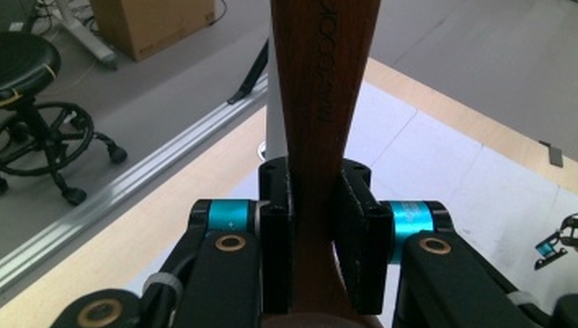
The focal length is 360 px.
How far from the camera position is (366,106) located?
2.128 feet

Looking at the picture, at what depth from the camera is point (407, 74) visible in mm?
1789

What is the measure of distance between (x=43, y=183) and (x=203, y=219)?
1.397 meters

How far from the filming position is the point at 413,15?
2.160 m

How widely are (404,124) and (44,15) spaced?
1.930 m

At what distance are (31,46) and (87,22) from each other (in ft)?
3.197

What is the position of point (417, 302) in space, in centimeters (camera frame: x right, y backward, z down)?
(2.5, -6.8, 2.7)

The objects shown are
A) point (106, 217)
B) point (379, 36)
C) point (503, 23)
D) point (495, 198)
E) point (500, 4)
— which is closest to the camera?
point (495, 198)

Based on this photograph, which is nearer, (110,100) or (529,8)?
(110,100)

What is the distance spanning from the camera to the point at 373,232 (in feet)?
0.255

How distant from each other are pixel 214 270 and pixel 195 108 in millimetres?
1506

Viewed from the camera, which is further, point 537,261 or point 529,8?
point 529,8

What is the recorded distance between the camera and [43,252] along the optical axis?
1048 mm

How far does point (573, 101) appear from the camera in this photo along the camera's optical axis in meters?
1.791

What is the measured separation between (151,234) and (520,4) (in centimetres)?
284.3

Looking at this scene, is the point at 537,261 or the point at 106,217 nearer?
the point at 537,261

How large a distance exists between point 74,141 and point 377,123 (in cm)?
114.2

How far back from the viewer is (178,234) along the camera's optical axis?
1.510 ft

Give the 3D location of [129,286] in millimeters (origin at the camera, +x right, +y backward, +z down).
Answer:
(-189, -410, 145)

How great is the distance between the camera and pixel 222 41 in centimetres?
181.3

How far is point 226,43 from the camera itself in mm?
1810

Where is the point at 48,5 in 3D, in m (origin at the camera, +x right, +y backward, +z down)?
(-1.226, -1.768, -0.807)

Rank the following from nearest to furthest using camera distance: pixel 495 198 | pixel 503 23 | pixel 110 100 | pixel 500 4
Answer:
1. pixel 495 198
2. pixel 110 100
3. pixel 503 23
4. pixel 500 4
